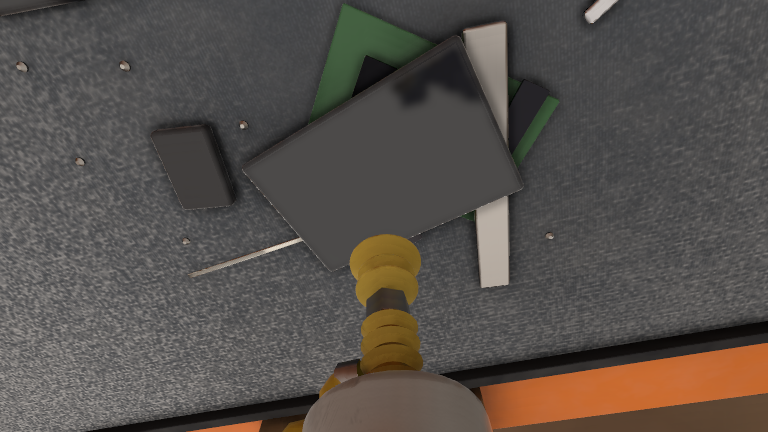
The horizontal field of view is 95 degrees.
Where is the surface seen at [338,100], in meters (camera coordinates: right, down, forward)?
(-0.032, -0.082, 0.250)

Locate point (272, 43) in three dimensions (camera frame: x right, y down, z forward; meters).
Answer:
(-0.074, -0.115, 0.235)

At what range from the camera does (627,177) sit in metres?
0.28

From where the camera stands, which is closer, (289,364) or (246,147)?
(246,147)

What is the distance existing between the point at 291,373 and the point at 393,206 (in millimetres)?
257

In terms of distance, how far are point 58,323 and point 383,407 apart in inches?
18.72

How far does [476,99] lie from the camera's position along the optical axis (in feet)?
0.75

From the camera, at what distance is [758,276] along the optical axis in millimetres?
321

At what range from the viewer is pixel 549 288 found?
335mm

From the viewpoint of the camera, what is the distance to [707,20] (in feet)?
0.73

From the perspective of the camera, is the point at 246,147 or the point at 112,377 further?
the point at 112,377

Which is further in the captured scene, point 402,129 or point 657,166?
point 657,166

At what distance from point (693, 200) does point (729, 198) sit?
2.7 cm

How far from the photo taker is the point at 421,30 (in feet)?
0.75

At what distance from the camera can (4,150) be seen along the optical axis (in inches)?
10.97

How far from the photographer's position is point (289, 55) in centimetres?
23.9

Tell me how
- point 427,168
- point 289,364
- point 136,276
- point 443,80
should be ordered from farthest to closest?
point 289,364 → point 136,276 → point 427,168 → point 443,80

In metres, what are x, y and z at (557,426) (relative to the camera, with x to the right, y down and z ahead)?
(0.725, 0.879, 1.476)

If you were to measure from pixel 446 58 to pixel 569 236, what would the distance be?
18.9 cm

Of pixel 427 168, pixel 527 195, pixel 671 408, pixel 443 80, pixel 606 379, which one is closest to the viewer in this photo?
pixel 443 80

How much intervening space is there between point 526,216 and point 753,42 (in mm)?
177

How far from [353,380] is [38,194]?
370mm

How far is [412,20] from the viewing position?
226 millimetres
